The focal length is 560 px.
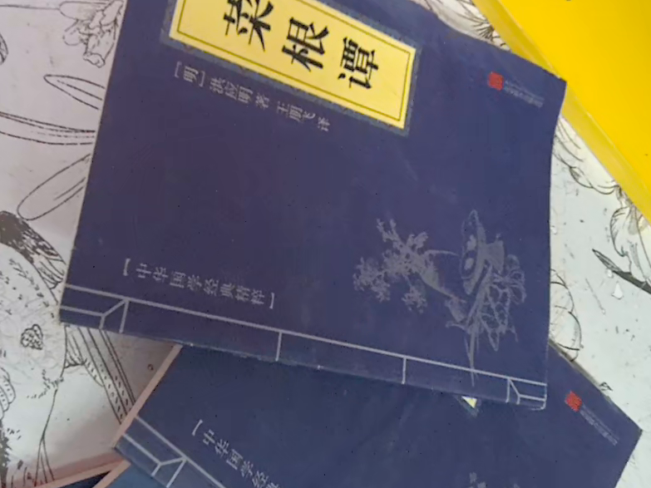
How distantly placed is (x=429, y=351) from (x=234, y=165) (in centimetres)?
9.1

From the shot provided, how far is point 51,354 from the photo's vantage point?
177mm

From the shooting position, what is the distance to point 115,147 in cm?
15.5

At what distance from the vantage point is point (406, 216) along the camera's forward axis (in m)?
0.205

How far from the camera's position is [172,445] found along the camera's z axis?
0.517 ft

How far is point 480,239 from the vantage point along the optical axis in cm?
22.3

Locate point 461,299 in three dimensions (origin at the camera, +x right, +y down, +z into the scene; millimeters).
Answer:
(48, 19, 213)

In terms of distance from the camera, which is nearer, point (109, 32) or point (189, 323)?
point (189, 323)

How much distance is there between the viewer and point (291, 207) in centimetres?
18.1

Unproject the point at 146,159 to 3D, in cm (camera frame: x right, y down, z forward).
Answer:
(-5.3, -2.3, 15.9)

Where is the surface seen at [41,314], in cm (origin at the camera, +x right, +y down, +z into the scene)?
(-9.5, 2.2, 17.7)

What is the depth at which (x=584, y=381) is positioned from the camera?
0.250 m

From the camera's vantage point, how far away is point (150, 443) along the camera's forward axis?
0.509 feet

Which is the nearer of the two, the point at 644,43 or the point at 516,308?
the point at 516,308

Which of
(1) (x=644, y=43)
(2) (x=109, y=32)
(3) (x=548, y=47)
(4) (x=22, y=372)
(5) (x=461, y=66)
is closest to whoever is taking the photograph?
(4) (x=22, y=372)

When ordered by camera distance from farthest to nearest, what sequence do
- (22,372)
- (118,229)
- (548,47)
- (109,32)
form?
1. (548,47)
2. (109,32)
3. (22,372)
4. (118,229)

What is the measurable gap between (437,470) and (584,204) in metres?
0.156

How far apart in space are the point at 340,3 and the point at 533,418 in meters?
0.165

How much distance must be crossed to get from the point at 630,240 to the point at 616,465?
0.108 meters

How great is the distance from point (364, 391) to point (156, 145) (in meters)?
0.101

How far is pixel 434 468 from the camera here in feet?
0.656

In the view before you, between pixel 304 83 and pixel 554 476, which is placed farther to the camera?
pixel 554 476

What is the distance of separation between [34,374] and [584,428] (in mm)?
214
